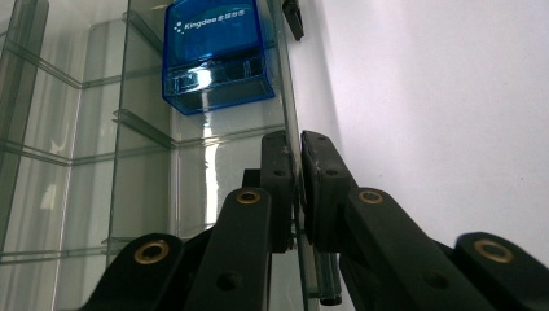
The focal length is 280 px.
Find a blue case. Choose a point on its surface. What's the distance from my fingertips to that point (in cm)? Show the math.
Where the fingertips would meet: pixel (299, 160), depth ~ 11.2 cm
Blue case: pixel (214, 66), depth ~ 12.7 cm
Ahead = object depth - fingertip depth = 12.7 - 11.2 = 1.5 cm
Right of the fingertips ~ -3.7 cm
Down from the fingertips ~ -4.2 cm
Total distance = sqrt(ahead**2 + right**2 + down**2) = sqrt(1.5**2 + (-3.7)**2 + (-4.2)**2) = 5.8 cm
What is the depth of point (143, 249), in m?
0.056
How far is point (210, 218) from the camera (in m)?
0.130
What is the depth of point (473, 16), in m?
0.132
